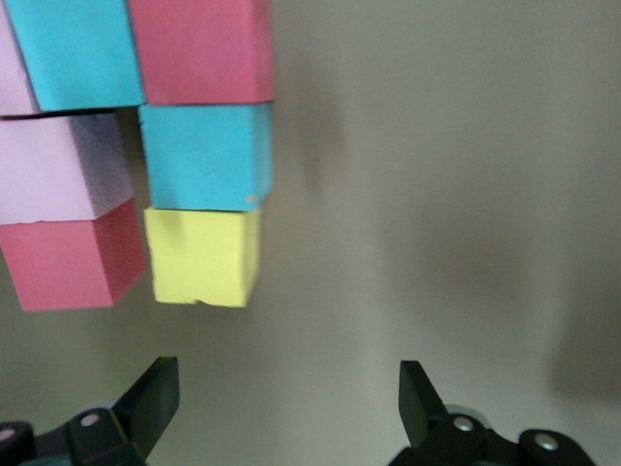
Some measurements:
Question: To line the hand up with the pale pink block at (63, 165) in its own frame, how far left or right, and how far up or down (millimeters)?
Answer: Go 130 millimeters to the left and 98 millimeters up.

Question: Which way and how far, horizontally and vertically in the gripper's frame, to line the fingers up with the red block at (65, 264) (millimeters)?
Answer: To center the red block at (65, 264) on the tool axis, the gripper moves 143 millimeters to the left and 39 millimeters up.

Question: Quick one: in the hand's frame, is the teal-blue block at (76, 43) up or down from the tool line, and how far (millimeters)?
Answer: Go 158 millimeters up.

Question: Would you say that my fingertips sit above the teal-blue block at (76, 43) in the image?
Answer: No.

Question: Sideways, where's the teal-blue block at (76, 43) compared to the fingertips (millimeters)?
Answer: Maybe 110 millimeters to the left.

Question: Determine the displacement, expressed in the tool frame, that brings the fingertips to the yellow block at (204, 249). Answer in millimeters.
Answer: The TCP reaches the yellow block at (204, 249) after a tool-frame translation of 55 millimeters to the left, 49 millimeters up and 65 millimeters forward.

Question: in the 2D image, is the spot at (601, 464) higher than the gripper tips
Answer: No.

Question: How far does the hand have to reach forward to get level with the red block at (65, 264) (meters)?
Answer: Looks like 0.07 meters.

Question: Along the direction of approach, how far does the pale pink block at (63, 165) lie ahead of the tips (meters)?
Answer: About 0.05 meters along the axis.

